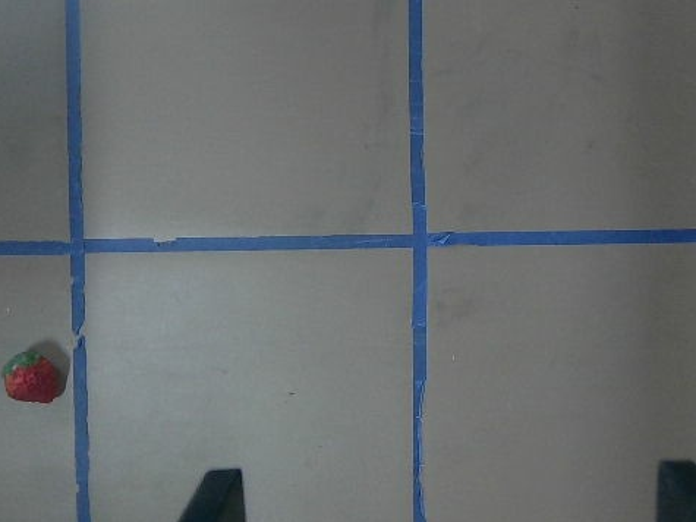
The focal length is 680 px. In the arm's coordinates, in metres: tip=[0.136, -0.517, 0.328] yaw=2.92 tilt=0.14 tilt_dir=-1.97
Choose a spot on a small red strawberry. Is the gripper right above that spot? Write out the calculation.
Small red strawberry: pixel (32, 380)
Going straight down, the gripper lands at: (406, 330)
Gap right in the picture ≈ -0.257 m
Gap up in the picture ≈ -0.025 m
Picture right, in the arm's axes = (cos(yaw), sin(yaw)) = (cos(2.92), sin(2.92)) = (-0.976, 0.220)
Picture up, in the arm's axes = (-sin(yaw), cos(yaw)) = (-0.220, -0.976)
Move = gap right × picture right + gap up × picture up = -0.257 × (-0.976, 0.220) + (-0.025) × (-0.220, -0.976) = (0.256, -0.032) m
Target = tip + move = (0.136, -0.517) + (0.256, -0.032) = (0.392, -0.549) m
Length of the move = √(0.256² + (-0.032)²) = 0.258 m
Lined up (within 0.02 m)? 0.258 ≥ 0.02, so no
